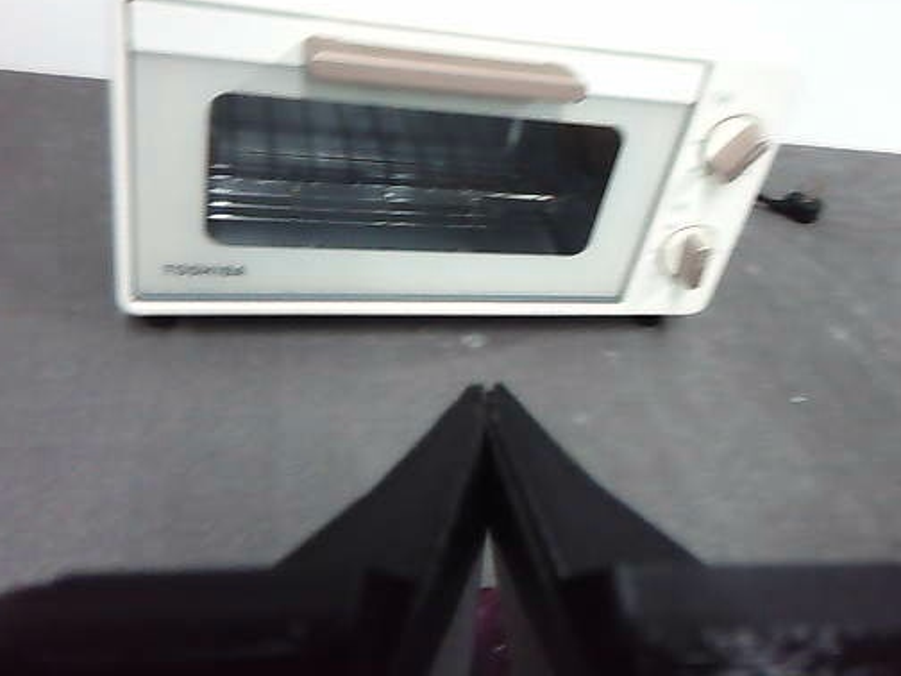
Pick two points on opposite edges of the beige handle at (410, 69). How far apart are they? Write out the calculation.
True size ≈ 13.1 cm
Endpoints: (307, 57), (585, 90)
Apparent size = √((585 − 307)² + (90 − 57)²) = 280 px
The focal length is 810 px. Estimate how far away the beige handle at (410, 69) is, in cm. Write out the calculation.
Distance = focal length × true size ÷ apparent size = 810 × 13.1 ÷ 280 = 37.9 cm
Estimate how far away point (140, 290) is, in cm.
43.0
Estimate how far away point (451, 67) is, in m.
0.372
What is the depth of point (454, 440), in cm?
10.8
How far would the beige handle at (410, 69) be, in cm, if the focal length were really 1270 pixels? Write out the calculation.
Distance = focal length × true size ÷ apparent size = 1270 × 13.1 ÷ 280 = 59.4 cm
